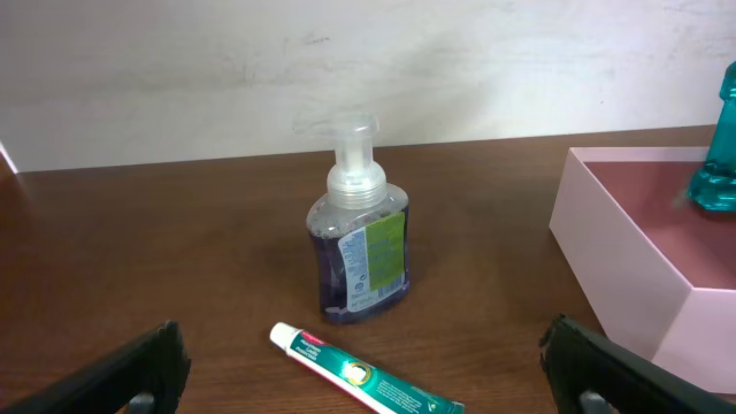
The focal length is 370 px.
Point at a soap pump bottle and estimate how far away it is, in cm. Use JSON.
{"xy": [359, 214], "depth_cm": 25.5}
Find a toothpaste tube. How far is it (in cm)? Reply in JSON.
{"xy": [366, 378], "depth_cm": 24.6}
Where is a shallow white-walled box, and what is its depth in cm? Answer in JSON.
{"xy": [648, 248], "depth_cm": 22.5}
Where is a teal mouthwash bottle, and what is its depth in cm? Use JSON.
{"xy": [711, 191], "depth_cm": 30.3}
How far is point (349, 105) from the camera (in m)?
0.581
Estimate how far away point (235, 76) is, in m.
0.548
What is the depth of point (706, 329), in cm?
20.1
